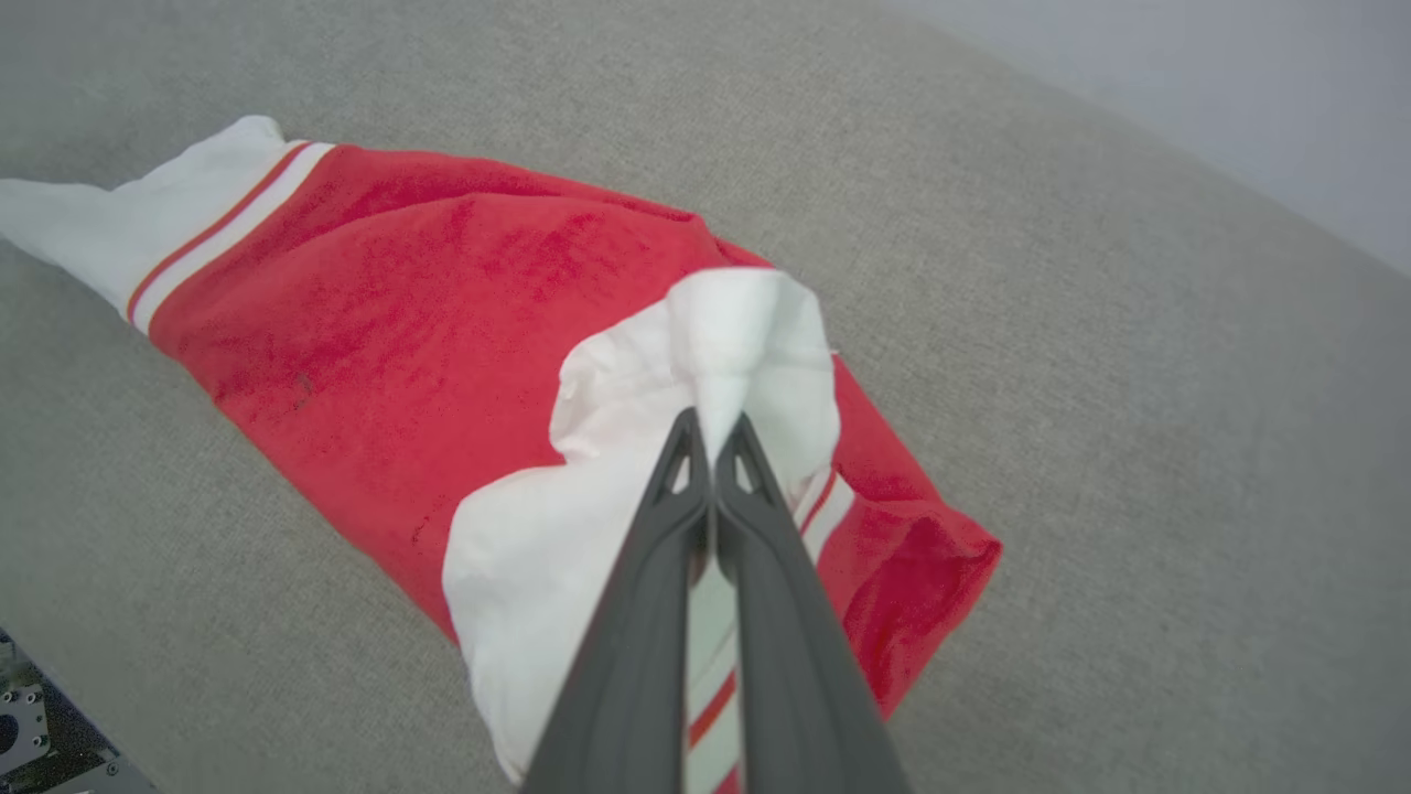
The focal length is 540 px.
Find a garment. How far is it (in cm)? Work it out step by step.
Position in the image: (453, 321)
Opposite edges: (347, 538), (691, 215)
Span in pixels = √((691 − 347)² + (538 − 215)²) = 472 px
Physical span ≈ 16.8 cm
Depth = focal length × physical span / span in pixels = 540 × 16.8 / 472 = 19.2 cm
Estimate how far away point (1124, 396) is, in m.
0.218
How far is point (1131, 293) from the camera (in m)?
0.239
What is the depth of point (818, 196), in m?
0.242
